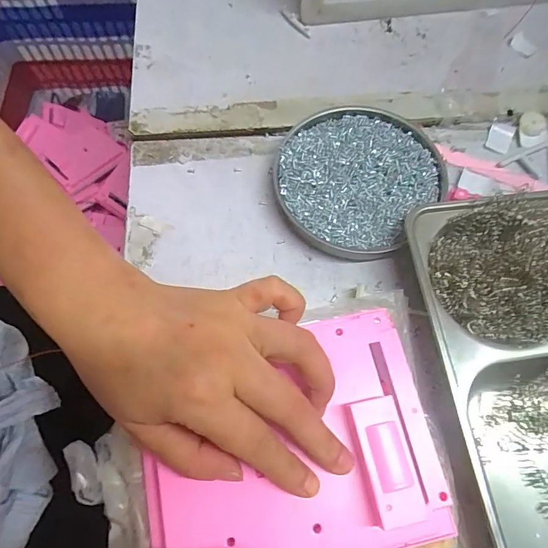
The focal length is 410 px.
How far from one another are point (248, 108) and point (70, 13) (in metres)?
0.924

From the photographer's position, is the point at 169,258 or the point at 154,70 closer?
the point at 169,258

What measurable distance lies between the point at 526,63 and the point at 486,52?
0.127ft

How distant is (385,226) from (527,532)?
220 mm

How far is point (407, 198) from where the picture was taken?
32.5 cm

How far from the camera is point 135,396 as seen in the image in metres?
0.189

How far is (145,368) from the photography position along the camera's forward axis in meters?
0.190

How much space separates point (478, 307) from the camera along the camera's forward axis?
275 millimetres

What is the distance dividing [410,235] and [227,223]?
0.144 meters

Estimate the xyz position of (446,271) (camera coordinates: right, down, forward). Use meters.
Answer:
(0.118, -0.002, 0.282)

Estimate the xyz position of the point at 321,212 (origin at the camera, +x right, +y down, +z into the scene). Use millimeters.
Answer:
(38, -48, 323)

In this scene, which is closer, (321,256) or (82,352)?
(82,352)

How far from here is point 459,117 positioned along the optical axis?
374 mm

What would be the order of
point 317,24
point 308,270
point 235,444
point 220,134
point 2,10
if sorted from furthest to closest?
point 2,10, point 317,24, point 220,134, point 308,270, point 235,444

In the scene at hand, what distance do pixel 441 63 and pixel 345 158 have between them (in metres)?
0.165

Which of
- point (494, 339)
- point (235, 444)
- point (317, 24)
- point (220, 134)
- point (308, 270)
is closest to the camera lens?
point (235, 444)

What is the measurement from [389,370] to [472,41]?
0.368m

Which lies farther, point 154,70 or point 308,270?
point 154,70

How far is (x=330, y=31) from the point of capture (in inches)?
16.49

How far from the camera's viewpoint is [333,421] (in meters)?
0.230

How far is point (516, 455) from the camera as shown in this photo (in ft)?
0.892

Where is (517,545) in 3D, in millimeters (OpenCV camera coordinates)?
(151, 168, 254)

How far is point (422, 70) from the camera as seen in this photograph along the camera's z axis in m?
0.403
